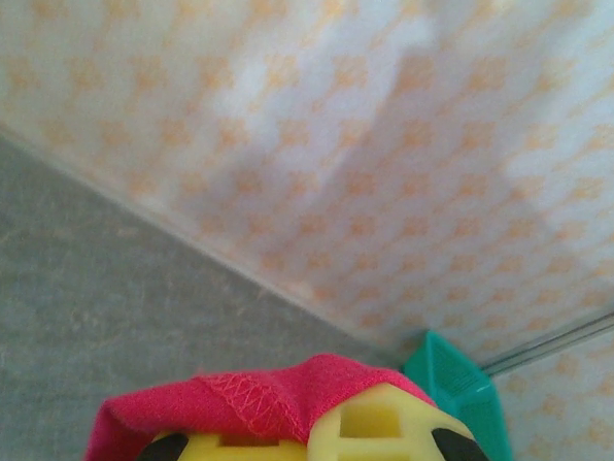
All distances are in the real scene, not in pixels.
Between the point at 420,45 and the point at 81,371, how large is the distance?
23.73 inches

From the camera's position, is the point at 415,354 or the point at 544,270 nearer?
the point at 544,270

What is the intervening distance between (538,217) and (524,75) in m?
0.269

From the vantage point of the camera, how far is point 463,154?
63.5 cm

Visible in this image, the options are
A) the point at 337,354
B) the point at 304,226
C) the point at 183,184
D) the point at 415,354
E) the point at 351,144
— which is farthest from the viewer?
the point at 415,354

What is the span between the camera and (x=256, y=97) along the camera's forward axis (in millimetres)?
588

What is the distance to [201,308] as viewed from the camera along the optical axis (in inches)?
26.55

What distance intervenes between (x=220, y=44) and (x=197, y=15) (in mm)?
44

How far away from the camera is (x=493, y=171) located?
2.146 ft

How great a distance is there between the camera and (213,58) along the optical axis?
55.3cm

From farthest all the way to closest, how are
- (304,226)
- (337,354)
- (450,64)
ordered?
1. (337,354)
2. (304,226)
3. (450,64)

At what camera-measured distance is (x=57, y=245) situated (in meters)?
0.572

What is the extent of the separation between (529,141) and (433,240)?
23.4cm

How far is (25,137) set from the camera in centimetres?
63.3

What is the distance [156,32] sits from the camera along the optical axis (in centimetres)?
53.3

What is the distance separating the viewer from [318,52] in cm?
54.2

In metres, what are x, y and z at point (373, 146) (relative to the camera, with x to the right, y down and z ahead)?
(0.104, -0.130, 0.633)

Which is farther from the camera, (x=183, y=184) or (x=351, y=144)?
(x=183, y=184)

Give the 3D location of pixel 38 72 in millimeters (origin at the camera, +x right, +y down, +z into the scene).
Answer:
(-384, -225, 574)

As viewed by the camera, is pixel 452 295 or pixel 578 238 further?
pixel 452 295

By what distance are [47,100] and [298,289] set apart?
0.549 metres

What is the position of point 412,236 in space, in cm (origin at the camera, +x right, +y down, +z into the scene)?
(19.6, 1.2, 75.4)

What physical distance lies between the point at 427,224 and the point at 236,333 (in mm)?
389
